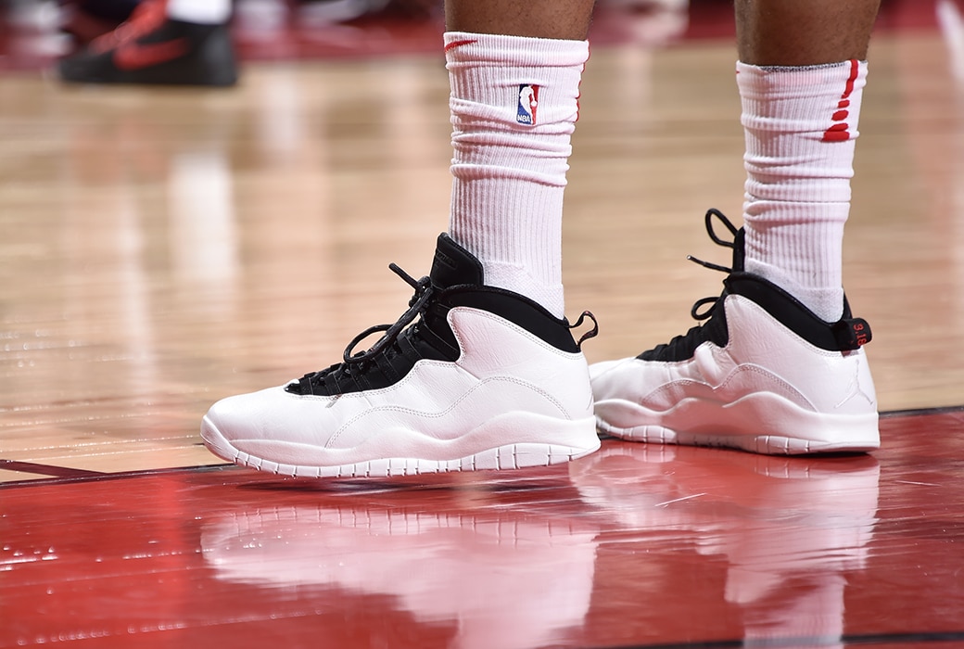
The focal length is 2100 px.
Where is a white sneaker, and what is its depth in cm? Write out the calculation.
Location: (426, 390)
Endpoints: (207, 439), (582, 356)
Span in pixels = √((582 − 207)² + (439 − 356)²) = 384 px
True span ≈ 31.7 cm
Depth = focal length × true span ÷ span in pixels = 2100 × 31.7 ÷ 384 = 173.4 cm
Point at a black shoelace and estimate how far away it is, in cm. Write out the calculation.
Location: (375, 352)
Endpoints: (294, 392), (435, 290)
Span in pixels = √((435 − 294)² + (392 − 290)²) = 174 px
True span ≈ 14.5 cm
Depth = focal length × true span ÷ span in pixels = 2100 × 14.5 ÷ 174 = 175.0 cm
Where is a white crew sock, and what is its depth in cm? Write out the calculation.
Location: (513, 155)
Endpoints: (509, 36), (516, 292)
Span in pixels = √((516 − 509)² + (292 − 36)²) = 256 px
True span ≈ 20.9 cm
Depth = focal length × true span ÷ span in pixels = 2100 × 20.9 ÷ 256 = 171.4 cm
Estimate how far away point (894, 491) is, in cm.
170.1
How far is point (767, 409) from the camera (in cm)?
179.5
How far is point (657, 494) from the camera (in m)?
1.697
